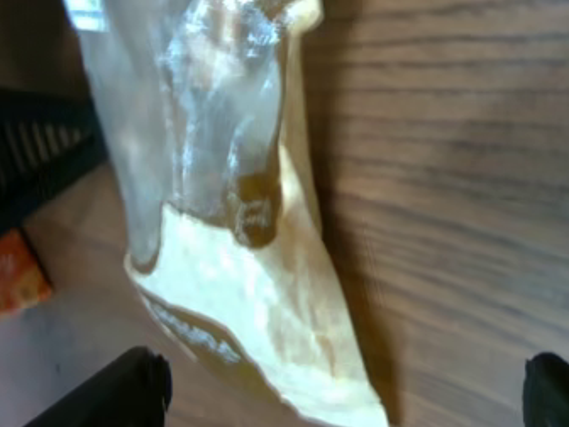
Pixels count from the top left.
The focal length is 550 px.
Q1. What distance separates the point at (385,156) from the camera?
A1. around 6.7 inches

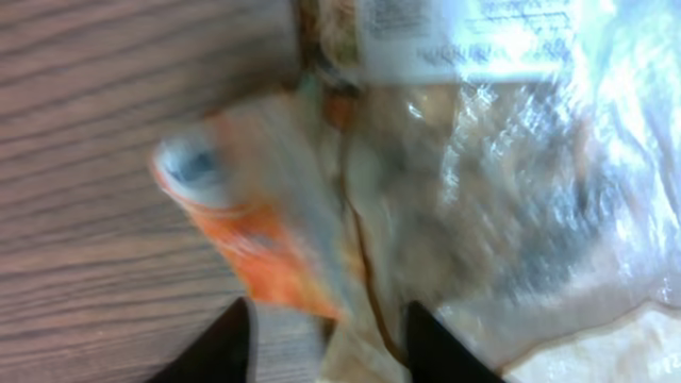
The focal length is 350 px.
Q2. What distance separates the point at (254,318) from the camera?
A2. around 6.7 inches

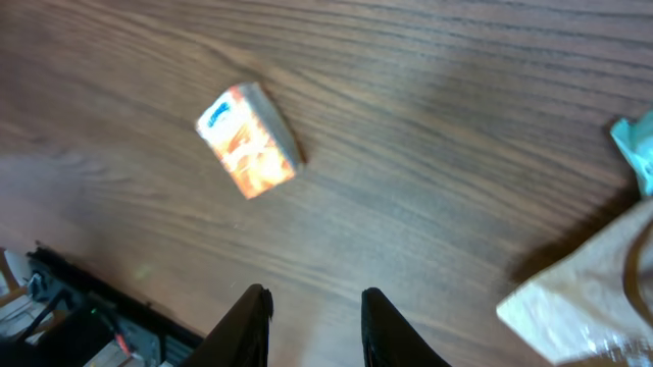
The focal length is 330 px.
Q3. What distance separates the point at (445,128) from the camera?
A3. around 8.3 inches

